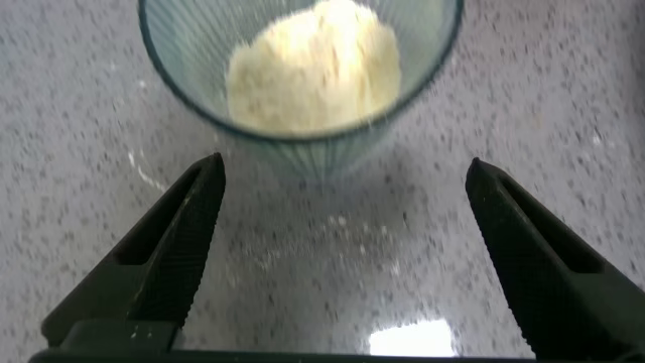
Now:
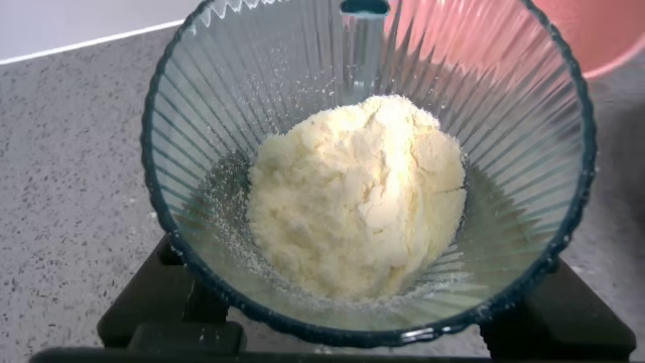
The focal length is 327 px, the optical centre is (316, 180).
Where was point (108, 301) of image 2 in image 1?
[103, 175]
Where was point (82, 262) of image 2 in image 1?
[67, 135]
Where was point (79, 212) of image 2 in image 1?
[53, 81]
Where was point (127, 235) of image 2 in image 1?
[113, 106]
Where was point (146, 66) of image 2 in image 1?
out of view
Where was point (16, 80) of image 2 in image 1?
out of view
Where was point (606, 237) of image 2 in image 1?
[629, 110]
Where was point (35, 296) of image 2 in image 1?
[21, 171]
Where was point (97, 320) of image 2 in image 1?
[94, 193]
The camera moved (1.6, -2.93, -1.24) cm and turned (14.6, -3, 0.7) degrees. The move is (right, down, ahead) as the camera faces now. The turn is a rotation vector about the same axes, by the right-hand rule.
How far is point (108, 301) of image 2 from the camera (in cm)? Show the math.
Match in image 1: (103, 175)
Lens distortion: small
Corrected for the turn = (103, 175) rotated by (-14.6, 3, -0.7) degrees = (121, 261)
Disparity in y = 261 - 301 = -40 px
Pixels from centre = 261 - 180 = 81 px
Depth = (focal length * move down - pixels from centre * move ahead) / disparity = (327 * (-2.93) - 81 * (-1.24)) / (-40) = (-958.11 - (-100.44)) / (-40) = -857.67 / (-40) = 21.4 cm
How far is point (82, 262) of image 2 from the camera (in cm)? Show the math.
Match in image 1: (67, 135)
Lens distortion: small
Corrected for the turn = (67, 135) rotated by (-14.6, 3, -0.7) degrees = (93, 222)
Disparity in y = 222 - 262 = -40 px
Pixels from centre = 222 - 180 = 42 px
Depth = (focal length * move down - pixels from centre * move ahead) / disparity = (327 * (-2.93) - 42 * (-1.24)) / (-40) = (-958.11 - (-52.08)) / (-40) = -906.03 / (-40) = 22.7 cm
